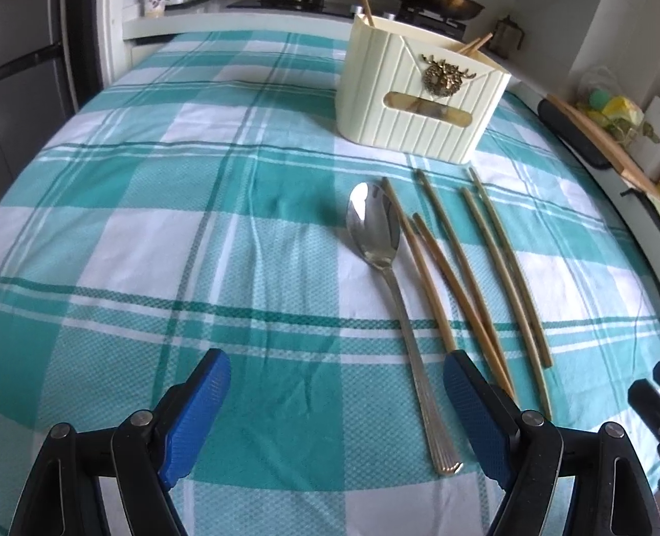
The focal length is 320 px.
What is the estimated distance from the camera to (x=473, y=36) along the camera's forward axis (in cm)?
95.3

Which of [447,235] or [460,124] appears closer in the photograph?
[447,235]

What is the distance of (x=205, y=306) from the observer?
17.4 cm

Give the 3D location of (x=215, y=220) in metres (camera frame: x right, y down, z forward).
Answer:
(-0.082, -0.034, 0.214)

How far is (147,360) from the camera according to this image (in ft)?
0.48

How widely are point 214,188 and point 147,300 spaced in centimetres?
10.8

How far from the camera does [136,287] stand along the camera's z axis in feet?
0.56

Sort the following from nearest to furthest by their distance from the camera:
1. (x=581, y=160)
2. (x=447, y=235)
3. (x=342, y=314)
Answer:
(x=342, y=314)
(x=447, y=235)
(x=581, y=160)

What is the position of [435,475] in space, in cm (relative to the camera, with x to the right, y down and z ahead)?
(5.6, 11.0, 13.5)

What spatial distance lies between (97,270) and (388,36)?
0.29 meters

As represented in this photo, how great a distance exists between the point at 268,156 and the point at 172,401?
0.775 ft

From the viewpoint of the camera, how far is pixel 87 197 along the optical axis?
0.677 feet

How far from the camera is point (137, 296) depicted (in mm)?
167

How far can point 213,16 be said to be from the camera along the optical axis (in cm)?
50.6

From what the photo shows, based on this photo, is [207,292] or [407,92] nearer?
[207,292]

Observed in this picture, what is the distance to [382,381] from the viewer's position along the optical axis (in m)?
0.17

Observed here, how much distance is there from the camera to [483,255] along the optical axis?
9.62 inches

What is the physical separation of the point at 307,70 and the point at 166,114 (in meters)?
0.24

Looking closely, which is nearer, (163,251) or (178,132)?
(163,251)

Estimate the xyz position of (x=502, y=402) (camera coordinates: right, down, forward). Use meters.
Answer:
(0.051, 0.040, 0.078)

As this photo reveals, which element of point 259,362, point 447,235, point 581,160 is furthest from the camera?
point 581,160

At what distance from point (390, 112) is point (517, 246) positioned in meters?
0.18

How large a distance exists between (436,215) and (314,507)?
23.8cm
